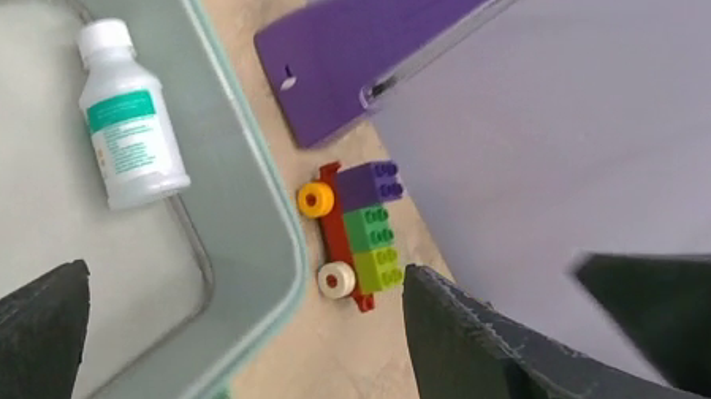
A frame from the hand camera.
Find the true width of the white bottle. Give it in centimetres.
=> 4.1 centimeters
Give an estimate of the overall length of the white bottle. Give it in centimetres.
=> 10.2 centimeters
